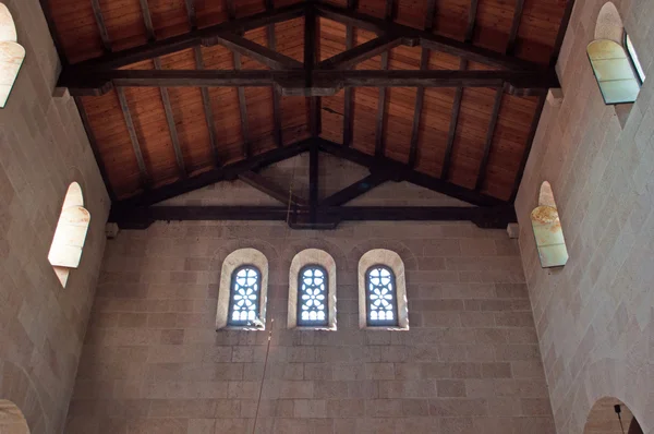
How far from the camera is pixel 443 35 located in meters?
9.37

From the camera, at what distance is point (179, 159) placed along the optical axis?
1095 cm

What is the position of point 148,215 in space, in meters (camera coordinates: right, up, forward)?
(-2.80, 0.03, 10.86)

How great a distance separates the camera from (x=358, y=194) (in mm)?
11266

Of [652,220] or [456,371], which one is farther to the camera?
[456,371]

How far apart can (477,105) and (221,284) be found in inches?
180

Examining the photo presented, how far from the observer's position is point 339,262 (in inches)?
413

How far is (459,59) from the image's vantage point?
9.58 meters

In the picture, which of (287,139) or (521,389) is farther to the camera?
(287,139)

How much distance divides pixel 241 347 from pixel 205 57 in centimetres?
414

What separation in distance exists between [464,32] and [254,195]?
423 cm

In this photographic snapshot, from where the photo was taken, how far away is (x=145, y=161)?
10.8 m

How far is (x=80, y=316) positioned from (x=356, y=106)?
17.2ft

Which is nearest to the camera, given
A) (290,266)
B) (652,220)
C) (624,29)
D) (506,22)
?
(652,220)

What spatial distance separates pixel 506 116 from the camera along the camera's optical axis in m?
9.88

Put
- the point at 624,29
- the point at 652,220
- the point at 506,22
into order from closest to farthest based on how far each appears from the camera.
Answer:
the point at 652,220 → the point at 624,29 → the point at 506,22

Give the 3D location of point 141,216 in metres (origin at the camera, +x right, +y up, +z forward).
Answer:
(-2.91, 0.01, 10.81)

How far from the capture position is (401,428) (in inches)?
351

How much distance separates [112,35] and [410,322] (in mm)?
5590

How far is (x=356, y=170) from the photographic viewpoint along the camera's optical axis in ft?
38.4

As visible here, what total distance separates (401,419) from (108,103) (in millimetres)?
5856

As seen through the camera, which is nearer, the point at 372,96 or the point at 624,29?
the point at 624,29

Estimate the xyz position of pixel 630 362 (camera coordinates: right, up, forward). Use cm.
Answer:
(292, -140, 664)
